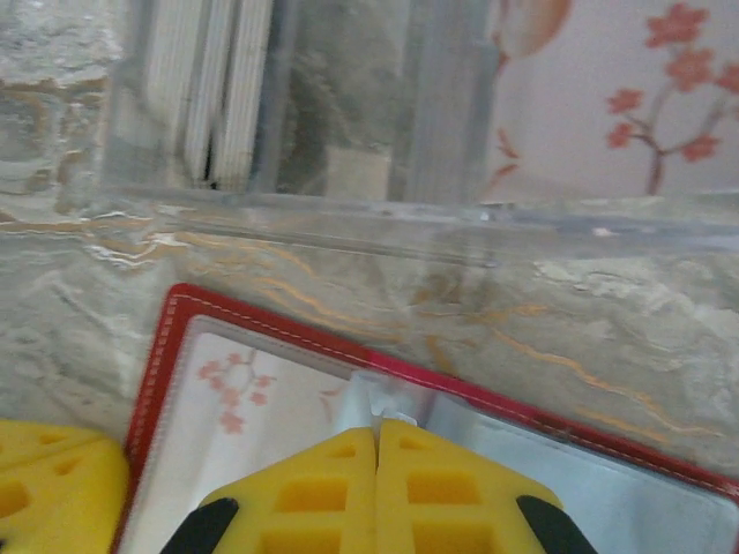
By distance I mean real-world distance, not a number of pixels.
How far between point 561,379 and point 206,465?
9.6 centimetres

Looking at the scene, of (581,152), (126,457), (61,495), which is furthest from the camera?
(126,457)

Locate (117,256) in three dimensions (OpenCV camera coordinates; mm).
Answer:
(-73, -6, 130)

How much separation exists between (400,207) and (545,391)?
0.06m

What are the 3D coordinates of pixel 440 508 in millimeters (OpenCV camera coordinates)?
(9, 32, 61)

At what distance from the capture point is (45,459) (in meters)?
0.11

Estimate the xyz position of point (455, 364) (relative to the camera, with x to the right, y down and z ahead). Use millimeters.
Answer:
(22, 22, 115)

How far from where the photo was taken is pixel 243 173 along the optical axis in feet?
0.22

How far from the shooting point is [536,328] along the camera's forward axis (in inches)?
4.42

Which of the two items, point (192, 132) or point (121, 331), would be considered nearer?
point (192, 132)

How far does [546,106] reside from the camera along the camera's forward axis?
6.6cm

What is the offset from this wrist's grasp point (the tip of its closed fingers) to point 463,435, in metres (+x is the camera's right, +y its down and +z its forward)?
(0.021, 0.002, 0.013)

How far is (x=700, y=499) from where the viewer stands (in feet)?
0.33

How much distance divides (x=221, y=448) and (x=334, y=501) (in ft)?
0.20

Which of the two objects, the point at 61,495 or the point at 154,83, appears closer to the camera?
the point at 154,83

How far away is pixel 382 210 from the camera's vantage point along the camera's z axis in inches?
4.66

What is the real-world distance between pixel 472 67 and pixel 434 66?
4.3 centimetres

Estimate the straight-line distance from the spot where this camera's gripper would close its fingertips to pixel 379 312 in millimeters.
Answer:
36

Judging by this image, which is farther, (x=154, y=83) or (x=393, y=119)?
(x=393, y=119)

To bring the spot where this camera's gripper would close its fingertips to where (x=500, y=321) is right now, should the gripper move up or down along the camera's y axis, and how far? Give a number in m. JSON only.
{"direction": "up", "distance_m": 0.024}

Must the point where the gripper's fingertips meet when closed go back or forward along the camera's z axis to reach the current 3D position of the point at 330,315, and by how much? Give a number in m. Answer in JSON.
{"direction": "forward", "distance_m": 0.027}

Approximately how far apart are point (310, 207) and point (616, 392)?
0.09 meters

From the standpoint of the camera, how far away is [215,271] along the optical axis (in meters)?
0.12

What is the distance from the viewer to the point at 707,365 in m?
0.11

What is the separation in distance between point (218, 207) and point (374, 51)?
0.06 meters

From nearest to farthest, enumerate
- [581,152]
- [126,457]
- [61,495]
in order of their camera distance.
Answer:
[581,152], [61,495], [126,457]

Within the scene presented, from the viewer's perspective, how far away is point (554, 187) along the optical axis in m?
0.06
